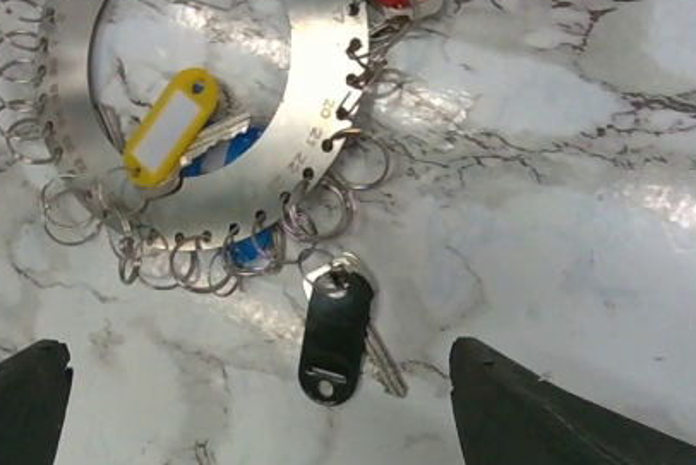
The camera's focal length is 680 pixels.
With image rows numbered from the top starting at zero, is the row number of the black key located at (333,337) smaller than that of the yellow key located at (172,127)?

no

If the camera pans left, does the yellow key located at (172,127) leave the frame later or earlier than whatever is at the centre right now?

later

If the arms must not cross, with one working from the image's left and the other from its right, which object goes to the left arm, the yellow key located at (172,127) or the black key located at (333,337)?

the yellow key

